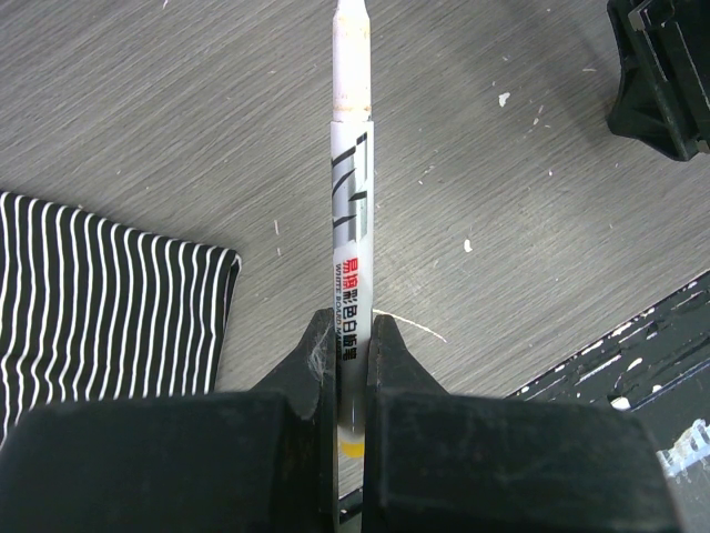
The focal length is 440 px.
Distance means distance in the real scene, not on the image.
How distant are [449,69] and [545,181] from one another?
105 millimetres

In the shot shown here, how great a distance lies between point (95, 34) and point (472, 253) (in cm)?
30.0

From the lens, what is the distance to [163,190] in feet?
0.994

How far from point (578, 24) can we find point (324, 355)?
321 millimetres

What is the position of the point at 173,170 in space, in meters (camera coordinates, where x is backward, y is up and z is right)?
(-0.302, 0.068, -0.127)

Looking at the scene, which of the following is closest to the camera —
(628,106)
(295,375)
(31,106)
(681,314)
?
(295,375)

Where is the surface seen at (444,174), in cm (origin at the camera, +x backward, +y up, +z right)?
(-30.9, 6.6, 6.3)

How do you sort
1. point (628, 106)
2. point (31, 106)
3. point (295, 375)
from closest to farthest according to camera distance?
1. point (295, 375)
2. point (628, 106)
3. point (31, 106)

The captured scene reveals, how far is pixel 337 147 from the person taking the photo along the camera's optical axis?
3.84 inches

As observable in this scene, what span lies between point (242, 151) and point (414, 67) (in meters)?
0.133

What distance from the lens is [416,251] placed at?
31.5 centimetres

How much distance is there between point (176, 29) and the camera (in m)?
0.292

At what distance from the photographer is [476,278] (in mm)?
318

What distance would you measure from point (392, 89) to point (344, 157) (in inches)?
8.98

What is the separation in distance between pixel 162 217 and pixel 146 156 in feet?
0.141

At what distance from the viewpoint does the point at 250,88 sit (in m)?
0.298

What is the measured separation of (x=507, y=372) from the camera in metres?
0.327

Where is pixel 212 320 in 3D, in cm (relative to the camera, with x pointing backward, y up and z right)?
(-30.1, -3.6, -9.9)

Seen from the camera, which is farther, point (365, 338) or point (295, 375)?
point (365, 338)

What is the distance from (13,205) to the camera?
286 millimetres

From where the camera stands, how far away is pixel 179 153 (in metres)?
0.301

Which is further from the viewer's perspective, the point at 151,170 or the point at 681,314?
the point at 681,314

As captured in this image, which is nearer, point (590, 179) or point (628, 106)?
point (628, 106)
